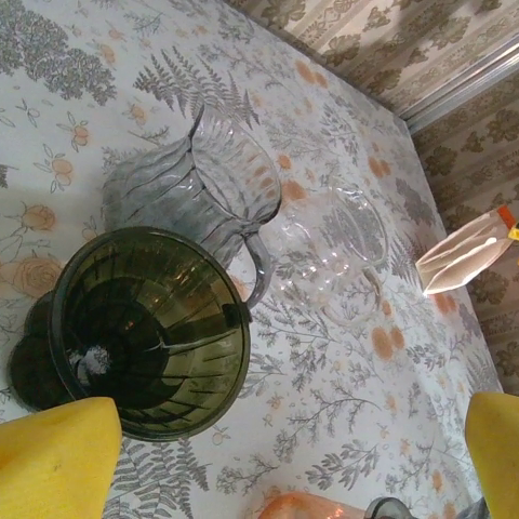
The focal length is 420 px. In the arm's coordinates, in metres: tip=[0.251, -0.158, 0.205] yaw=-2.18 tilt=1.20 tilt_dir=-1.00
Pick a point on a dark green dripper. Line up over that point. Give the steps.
Dark green dripper: pixel (147, 330)
Where the gripper would land: (22, 482)
Error right in the image ~ 0.035 m
Error up in the image ~ 0.082 m
Image right, in the arm's axes = (cos(yaw), sin(yaw)) = (cos(-2.18), sin(-2.18)) = (-0.572, -0.820)
Image up, in the arm's axes = (-sin(yaw), cos(yaw)) = (0.820, -0.572)
Move = error right * image right + error up * image up = 0.035 * (-0.572, -0.820) + 0.082 * (0.820, -0.572) = (0.047, -0.076) m
Goal = tip + move = (0.251, -0.158) + (0.047, -0.076) = (0.298, -0.234) m
Distance to move = sqrt(0.047**2 + (-0.076)**2) = 0.089 m
Lined up before the move (within 0.02 m)? 0.089 >= 0.02, so no
